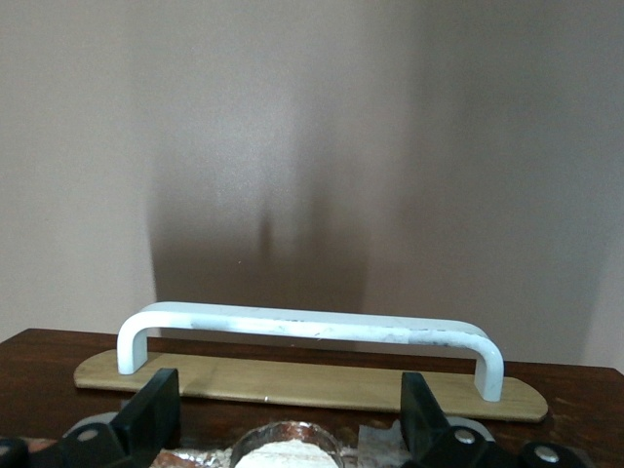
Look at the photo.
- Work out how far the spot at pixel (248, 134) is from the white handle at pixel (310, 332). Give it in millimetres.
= 173
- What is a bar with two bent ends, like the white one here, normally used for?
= Gripping to pull or lift something
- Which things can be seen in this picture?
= White handle on a flat board, dark wooden surface, black gripper fingers, round container of white material, plain wall
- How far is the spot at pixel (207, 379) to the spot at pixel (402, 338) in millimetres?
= 90
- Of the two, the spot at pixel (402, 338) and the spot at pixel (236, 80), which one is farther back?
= spot at pixel (236, 80)
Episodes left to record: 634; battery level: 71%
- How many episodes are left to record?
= There are 634 episodes left to record.
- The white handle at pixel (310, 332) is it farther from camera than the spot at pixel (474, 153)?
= No.
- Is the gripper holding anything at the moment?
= No, the gripper's jaws are open and not holding anything.
